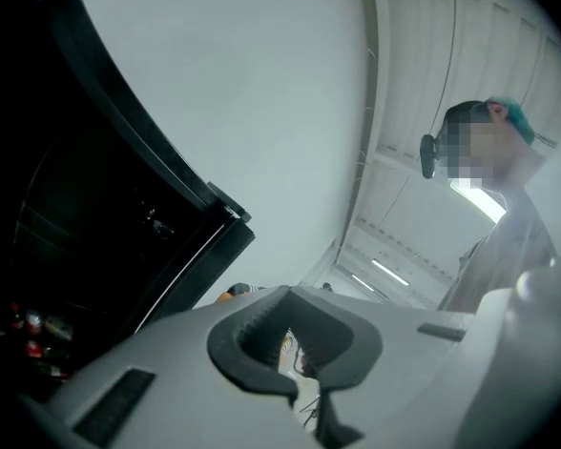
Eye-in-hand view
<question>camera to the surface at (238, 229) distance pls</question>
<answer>approximately 20.5 cm</answer>
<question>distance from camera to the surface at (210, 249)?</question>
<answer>approximately 19.1 cm</answer>
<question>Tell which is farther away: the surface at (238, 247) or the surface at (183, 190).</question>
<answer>the surface at (238, 247)</answer>
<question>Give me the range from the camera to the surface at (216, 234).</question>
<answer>approximately 19.8 cm</answer>
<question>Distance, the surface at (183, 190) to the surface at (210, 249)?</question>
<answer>approximately 8.6 cm</answer>
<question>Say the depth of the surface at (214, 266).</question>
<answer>approximately 19.9 cm</answer>
